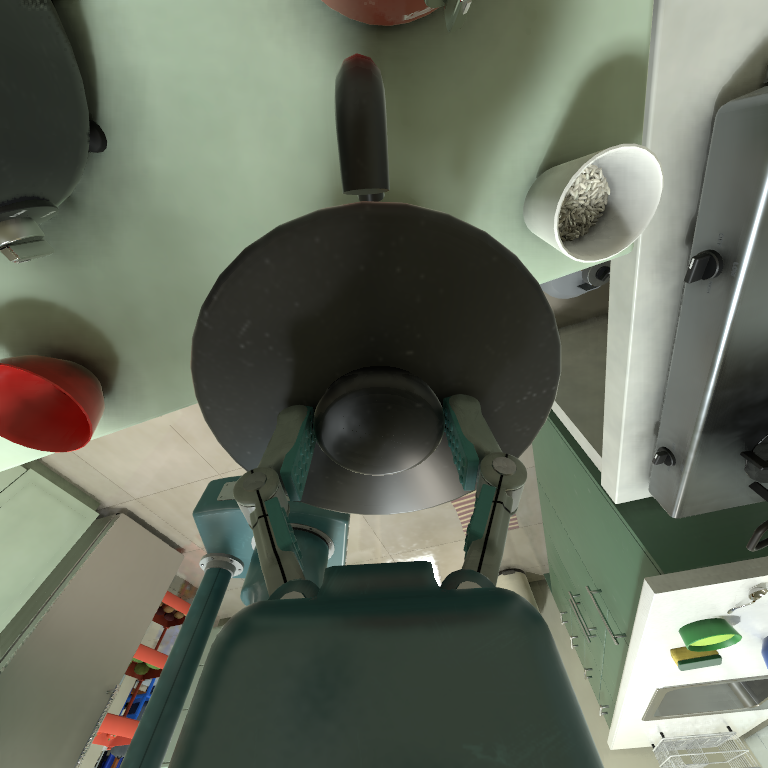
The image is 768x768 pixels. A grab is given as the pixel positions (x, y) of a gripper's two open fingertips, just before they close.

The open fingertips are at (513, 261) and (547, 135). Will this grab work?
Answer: No

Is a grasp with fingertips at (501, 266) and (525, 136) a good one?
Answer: No

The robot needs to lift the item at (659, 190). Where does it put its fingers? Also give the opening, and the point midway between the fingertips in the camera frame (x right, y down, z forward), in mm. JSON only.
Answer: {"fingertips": [[539, 257], [581, 138]], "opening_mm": 90, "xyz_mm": [154, -159, 268]}

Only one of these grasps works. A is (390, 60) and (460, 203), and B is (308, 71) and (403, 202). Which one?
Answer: B

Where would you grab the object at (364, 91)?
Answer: [[313, 135], [413, 130]]

